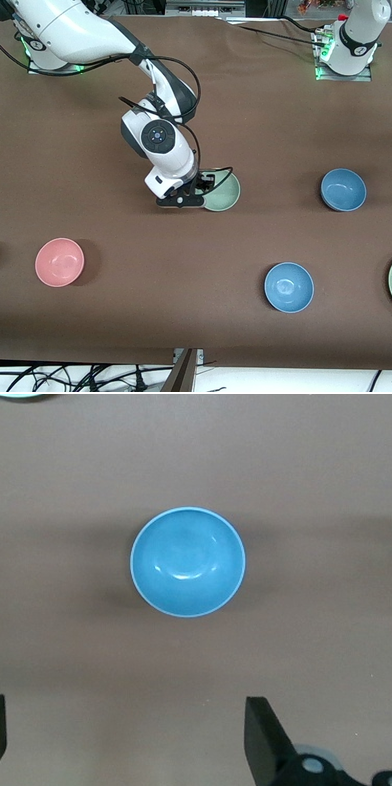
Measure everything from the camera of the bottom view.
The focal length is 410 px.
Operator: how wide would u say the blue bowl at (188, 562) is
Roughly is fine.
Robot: 14 cm
